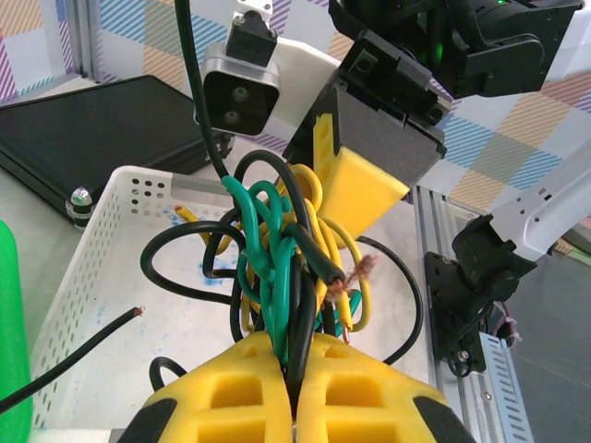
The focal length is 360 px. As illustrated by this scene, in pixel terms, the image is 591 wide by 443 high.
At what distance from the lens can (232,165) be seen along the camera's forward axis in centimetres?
63.5

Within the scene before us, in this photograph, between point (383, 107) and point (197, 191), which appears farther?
point (197, 191)

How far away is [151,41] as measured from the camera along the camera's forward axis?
0.71m

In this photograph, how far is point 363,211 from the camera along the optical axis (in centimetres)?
15.2

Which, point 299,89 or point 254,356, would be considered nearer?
point 254,356

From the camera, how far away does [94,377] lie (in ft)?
1.09

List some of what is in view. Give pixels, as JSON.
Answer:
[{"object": "cables", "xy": [286, 267]}]

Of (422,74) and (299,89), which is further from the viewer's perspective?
(299,89)

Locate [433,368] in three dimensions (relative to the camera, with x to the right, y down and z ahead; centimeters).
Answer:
(18.1, 18.5, 45.5)

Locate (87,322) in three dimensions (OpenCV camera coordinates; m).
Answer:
(-0.205, 0.101, 0.363)

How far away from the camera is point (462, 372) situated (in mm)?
458

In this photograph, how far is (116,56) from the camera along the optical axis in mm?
744

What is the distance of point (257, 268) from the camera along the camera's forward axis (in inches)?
3.62

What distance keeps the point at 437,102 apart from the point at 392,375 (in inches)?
5.89

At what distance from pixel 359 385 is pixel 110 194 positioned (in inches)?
15.57

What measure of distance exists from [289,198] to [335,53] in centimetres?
63.9

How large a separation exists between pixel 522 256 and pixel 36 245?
56.6 centimetres

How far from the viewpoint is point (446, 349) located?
46.9 cm
